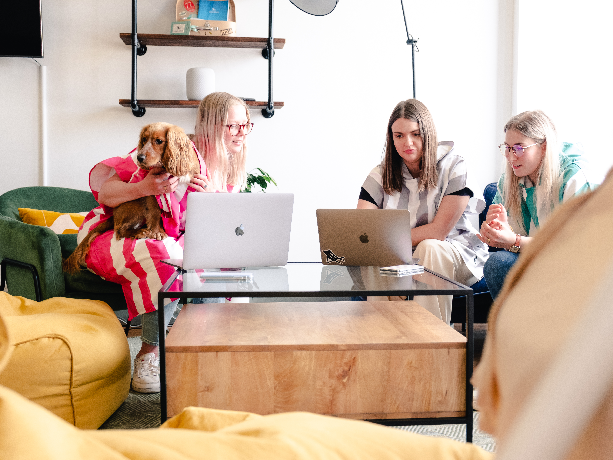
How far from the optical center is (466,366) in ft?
4.00

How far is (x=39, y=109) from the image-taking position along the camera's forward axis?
3.15 metres

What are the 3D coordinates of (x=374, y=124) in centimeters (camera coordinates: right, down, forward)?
(48, -73, 338)

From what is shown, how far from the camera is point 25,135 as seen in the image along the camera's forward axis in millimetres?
3155

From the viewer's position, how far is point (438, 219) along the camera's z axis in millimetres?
2172

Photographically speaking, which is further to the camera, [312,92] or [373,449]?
[312,92]

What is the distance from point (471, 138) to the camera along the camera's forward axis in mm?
3446

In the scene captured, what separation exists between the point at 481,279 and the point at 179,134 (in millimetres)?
1407

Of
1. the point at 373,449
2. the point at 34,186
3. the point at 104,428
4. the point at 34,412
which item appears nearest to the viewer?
the point at 34,412

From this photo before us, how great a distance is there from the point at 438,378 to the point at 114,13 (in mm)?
3065

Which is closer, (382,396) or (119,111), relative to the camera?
(382,396)

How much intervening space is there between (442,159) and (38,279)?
1835mm

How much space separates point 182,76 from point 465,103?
1.96 meters

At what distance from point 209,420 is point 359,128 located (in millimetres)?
2998

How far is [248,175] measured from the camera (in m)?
3.01

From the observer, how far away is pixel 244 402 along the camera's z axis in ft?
3.90

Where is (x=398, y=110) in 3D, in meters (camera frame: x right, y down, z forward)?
(0.44, -0.57, 2.32)

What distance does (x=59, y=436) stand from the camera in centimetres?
26

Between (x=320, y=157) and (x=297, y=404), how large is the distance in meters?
2.38

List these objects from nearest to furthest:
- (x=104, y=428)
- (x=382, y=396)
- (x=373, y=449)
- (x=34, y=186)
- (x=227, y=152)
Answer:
(x=373, y=449) < (x=382, y=396) < (x=104, y=428) < (x=227, y=152) < (x=34, y=186)

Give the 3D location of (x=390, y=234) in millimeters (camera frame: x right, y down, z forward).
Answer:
(281, 15, 1617)

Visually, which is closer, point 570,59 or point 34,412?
point 34,412

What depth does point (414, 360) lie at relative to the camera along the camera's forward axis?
1.21 m
